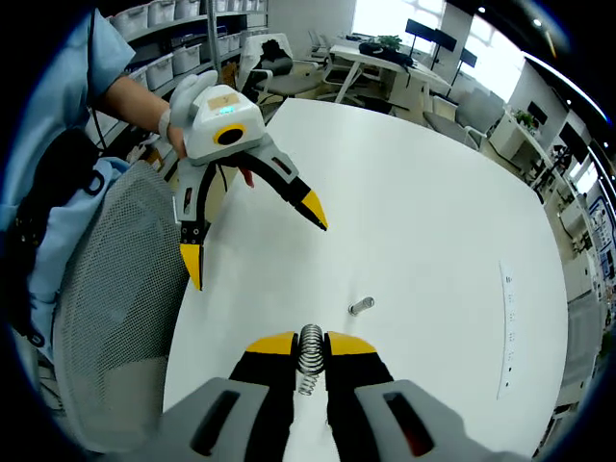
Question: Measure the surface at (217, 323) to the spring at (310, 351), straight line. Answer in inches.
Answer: 7.4 in

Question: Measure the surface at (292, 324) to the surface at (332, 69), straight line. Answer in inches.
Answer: 87.3 in

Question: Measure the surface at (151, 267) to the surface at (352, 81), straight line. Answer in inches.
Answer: 81.1 in

